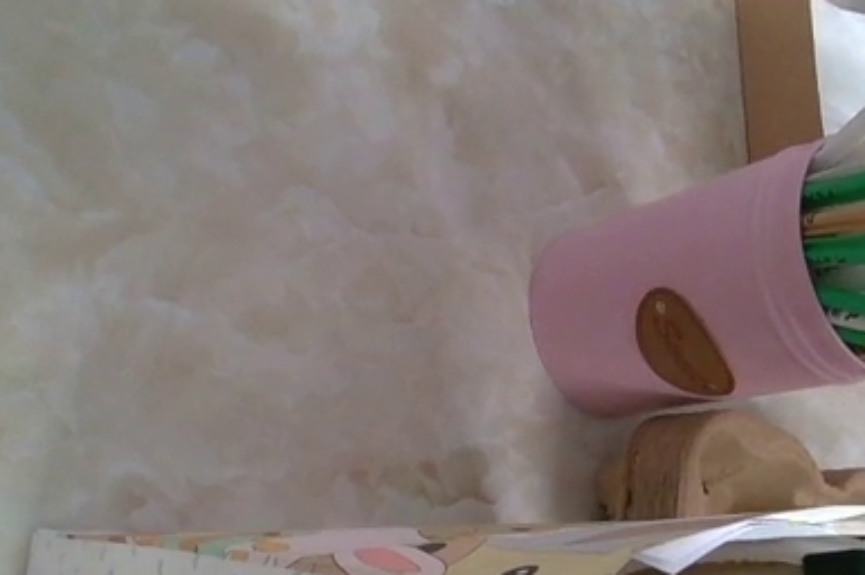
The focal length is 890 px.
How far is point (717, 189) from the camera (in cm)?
38.1
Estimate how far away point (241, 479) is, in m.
0.35
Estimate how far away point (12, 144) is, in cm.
32.3
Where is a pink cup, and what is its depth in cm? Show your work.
Pixel: (677, 302)
Edges: (664, 200), (717, 400)
Apparent size = sqrt((717 - 664)^2 + (400 - 200)^2) = 207 px
Real size ≈ 9.3 cm
Distance = focal length * real size / apparent size = 890 * 9.3 / 207 = 40.0 cm
